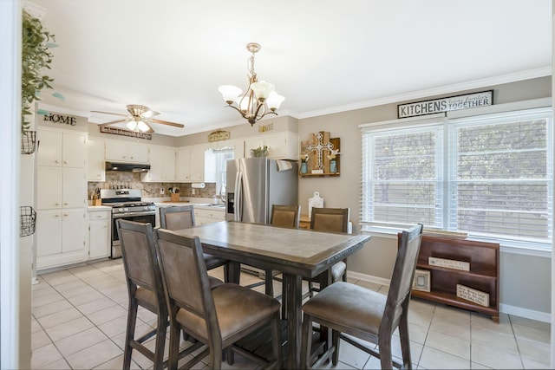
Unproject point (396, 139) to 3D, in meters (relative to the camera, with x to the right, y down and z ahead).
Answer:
(1.58, -0.61, 3.50)

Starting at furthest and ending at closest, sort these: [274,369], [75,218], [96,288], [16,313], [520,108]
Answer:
1. [75,218]
2. [96,288]
3. [520,108]
4. [274,369]
5. [16,313]

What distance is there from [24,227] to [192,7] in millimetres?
1634

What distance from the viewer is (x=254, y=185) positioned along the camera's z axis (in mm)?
3893

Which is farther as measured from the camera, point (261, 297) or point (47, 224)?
point (47, 224)

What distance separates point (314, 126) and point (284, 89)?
108 centimetres

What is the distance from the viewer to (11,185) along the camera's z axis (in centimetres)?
100

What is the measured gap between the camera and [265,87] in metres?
2.08

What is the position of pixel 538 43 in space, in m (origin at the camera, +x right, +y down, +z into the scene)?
(2.17, -1.18, 2.20)

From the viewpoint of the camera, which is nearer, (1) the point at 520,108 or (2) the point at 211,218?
(1) the point at 520,108

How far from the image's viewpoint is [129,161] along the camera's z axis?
16.9ft

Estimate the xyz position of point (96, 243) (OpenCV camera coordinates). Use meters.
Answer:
(-2.98, 0.96, 4.36)

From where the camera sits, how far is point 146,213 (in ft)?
16.4

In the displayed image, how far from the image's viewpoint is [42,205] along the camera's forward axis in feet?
12.5

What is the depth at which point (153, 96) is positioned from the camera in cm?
352

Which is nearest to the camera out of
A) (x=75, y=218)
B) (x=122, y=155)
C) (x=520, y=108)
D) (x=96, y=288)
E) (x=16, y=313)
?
(x=16, y=313)

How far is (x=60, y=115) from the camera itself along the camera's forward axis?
13.1 feet

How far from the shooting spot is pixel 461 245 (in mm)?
2982

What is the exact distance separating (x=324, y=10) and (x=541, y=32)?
1.73m

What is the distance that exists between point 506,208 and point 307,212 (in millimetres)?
2420

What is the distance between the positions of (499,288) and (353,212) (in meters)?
1.75

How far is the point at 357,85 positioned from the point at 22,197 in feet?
10.3

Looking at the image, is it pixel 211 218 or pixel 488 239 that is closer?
pixel 488 239
